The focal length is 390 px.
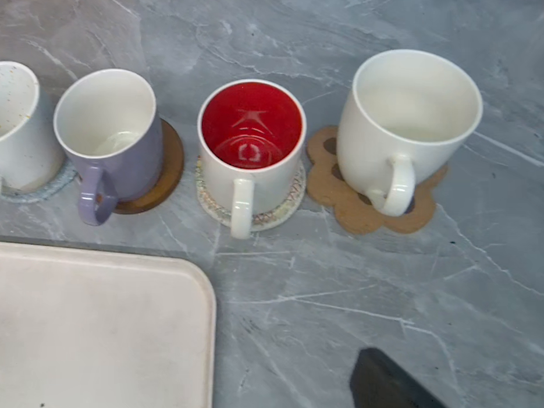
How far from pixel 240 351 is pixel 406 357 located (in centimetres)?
12.1

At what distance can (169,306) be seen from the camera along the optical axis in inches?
13.00

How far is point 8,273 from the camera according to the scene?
321mm

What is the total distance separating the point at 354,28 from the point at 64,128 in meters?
0.358

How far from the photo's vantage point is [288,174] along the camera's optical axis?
32.2 centimetres

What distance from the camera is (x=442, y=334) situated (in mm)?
356

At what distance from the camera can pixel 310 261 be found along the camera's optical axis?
0.366 m

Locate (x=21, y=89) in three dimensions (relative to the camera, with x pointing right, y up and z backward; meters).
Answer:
(-0.237, 0.101, -0.320)

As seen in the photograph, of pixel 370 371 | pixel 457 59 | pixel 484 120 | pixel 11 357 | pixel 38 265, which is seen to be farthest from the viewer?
pixel 457 59

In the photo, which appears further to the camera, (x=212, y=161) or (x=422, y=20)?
(x=422, y=20)

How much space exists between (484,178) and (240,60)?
25.7 centimetres

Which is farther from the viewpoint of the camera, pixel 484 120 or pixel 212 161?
pixel 484 120

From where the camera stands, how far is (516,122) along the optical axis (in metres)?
0.448

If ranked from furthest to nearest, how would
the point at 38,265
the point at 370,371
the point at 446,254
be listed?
the point at 446,254
the point at 38,265
the point at 370,371

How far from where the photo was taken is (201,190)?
0.377m

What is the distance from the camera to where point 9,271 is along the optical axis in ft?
1.057

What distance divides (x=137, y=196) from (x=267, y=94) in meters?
0.146

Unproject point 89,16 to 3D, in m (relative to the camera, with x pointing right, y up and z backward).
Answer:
(-0.244, 0.240, -0.469)

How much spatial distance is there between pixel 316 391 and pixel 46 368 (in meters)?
0.208

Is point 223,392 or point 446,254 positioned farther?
point 446,254

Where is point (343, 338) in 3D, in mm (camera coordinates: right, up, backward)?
(48, -94, -344)

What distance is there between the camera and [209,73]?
0.445m

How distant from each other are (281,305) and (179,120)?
7.98 inches
